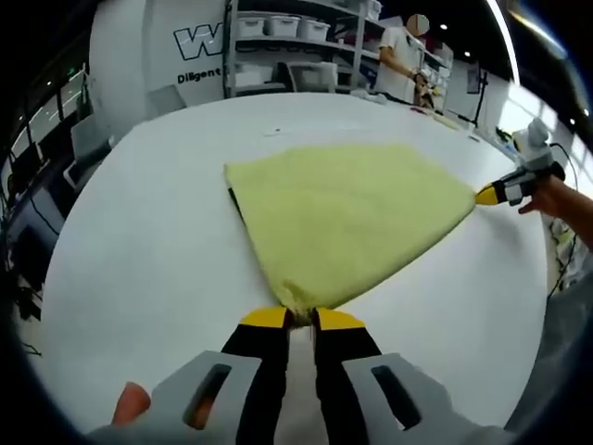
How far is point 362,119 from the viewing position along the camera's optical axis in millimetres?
508

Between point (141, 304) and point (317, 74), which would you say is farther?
point (317, 74)

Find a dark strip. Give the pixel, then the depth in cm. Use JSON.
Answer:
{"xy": [234, 197], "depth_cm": 20.1}

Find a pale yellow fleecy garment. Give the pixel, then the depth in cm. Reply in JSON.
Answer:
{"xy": [352, 213], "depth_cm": 19.0}

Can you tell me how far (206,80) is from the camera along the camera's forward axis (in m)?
1.644

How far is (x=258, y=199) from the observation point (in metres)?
0.194

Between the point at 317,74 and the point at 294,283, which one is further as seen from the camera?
the point at 317,74

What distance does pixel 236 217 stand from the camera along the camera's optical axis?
18.5 centimetres

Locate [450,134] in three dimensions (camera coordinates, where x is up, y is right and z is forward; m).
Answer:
(0.397, 0.678, 0.632)

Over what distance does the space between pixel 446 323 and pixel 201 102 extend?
260.4 cm

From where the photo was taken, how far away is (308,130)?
380 millimetres

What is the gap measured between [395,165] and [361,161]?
5.8 cm

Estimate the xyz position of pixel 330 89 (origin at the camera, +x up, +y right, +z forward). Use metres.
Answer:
(0.961, 0.211, 1.178)

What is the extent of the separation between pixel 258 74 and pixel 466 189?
6.568 ft

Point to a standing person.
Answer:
(403, 57)

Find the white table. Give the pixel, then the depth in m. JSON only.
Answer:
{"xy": [139, 242], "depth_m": 0.152}

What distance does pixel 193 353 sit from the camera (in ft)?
0.307

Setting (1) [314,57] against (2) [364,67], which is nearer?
(1) [314,57]

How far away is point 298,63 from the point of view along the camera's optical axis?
1.134 metres

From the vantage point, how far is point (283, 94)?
0.797 meters

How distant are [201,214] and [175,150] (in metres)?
0.226
